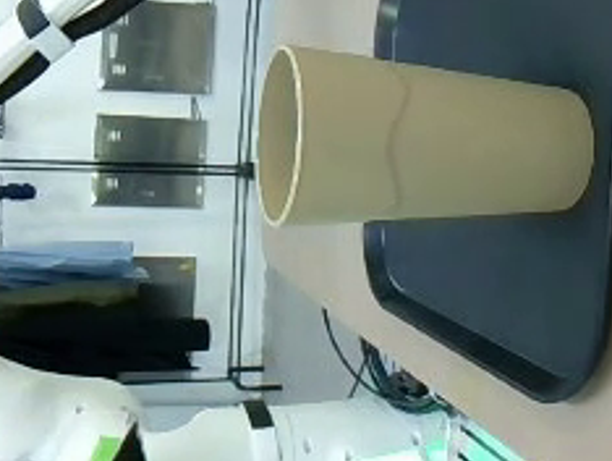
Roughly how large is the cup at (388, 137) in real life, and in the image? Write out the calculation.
Physical size: about 17.0 cm
Edge pixels: (260, 137), (592, 137)
Size in the image = 592 - 260 = 332 px
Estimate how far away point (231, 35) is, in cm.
422.6
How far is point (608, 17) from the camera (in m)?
0.46
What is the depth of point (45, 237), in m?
3.97
